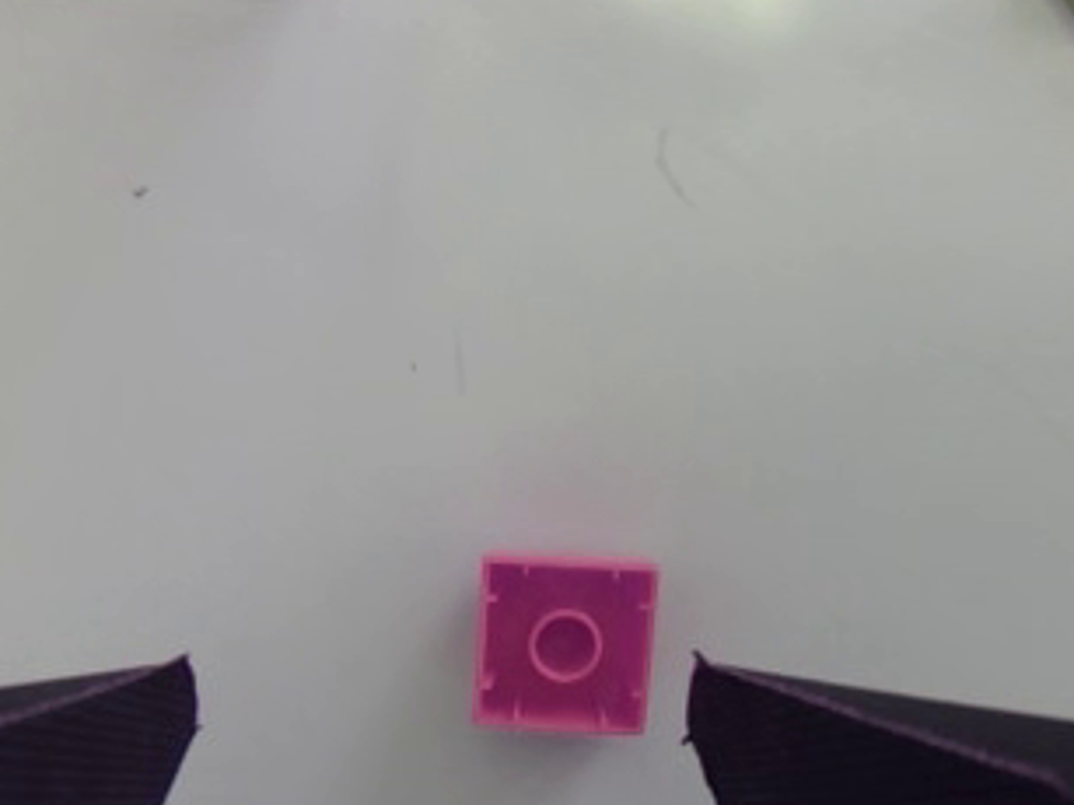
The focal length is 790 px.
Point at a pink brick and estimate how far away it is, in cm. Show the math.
Location: (568, 607)
Opposite edges: (560, 729), (570, 557)
Size in pixels = √((570 − 560)² + (729 − 557)²) = 172 px
Physical size ≈ 3.2 cm
Distance = focal length × physical size ÷ size in pixels = 790 × 3.2 ÷ 172 = 14.7 cm
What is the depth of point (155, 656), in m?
0.171
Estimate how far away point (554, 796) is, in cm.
15.9
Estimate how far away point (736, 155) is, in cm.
15.6
